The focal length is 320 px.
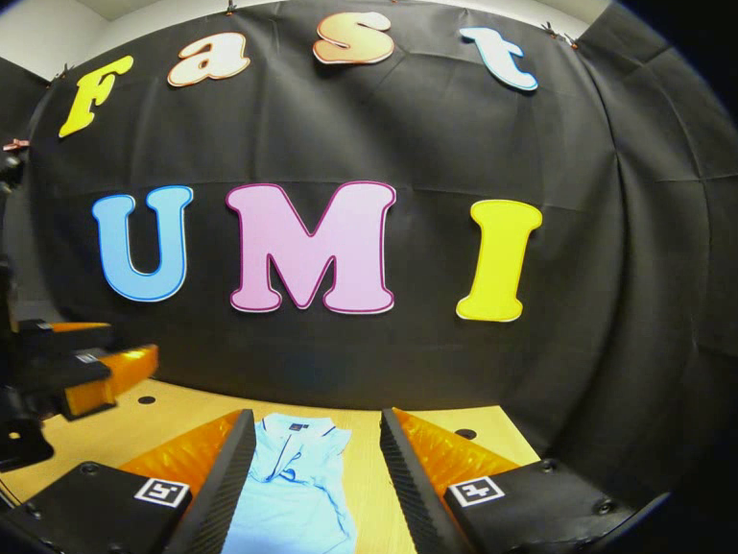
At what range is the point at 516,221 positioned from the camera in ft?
2.055

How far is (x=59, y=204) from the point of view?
0.467 meters

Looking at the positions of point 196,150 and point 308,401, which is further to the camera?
point 308,401

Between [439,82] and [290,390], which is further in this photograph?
[290,390]

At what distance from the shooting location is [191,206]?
58.3 cm

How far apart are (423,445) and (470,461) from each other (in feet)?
0.078

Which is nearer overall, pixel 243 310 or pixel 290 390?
pixel 243 310

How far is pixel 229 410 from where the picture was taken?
2.204 ft

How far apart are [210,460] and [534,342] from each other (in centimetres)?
78.6

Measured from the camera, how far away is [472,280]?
656 millimetres

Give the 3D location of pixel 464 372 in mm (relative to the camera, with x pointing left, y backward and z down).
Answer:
(-248, -711, 265)

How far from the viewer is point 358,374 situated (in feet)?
2.317

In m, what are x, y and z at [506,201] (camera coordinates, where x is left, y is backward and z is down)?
(-0.313, -0.620, -0.187)

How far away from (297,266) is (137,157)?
0.527 meters

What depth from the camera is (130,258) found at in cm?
57.9

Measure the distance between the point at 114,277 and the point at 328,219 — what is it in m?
0.567

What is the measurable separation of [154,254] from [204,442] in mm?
667

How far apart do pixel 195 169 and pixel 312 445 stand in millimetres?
746

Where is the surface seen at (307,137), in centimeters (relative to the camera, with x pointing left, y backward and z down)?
(12.0, -58.3, -33.8)

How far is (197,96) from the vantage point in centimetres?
53.8

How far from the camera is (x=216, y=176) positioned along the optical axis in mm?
577
